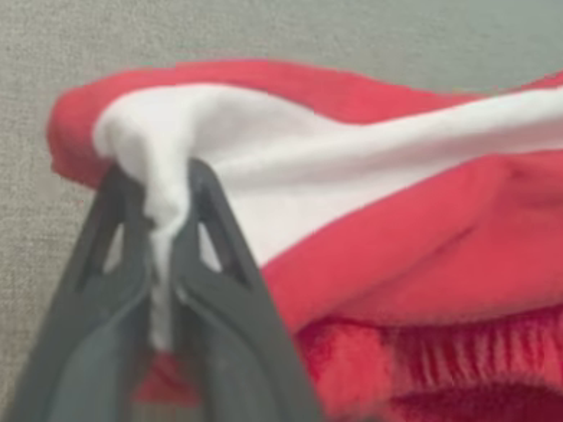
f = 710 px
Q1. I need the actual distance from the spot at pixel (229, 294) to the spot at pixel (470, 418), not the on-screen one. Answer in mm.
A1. Around 134 mm, point to point.

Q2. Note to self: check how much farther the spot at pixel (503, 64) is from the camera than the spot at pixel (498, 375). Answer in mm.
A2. by 221 mm

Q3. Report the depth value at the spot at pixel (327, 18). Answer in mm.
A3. Approximately 353 mm.

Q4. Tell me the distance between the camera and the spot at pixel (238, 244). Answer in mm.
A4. That's 88 mm.

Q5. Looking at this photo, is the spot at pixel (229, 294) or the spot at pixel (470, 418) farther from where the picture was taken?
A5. The spot at pixel (470, 418) is the farther one.

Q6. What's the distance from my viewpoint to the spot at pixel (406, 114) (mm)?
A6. Somewhere near 133 mm.

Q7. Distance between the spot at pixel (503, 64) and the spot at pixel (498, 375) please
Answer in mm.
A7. Just about 257 mm.

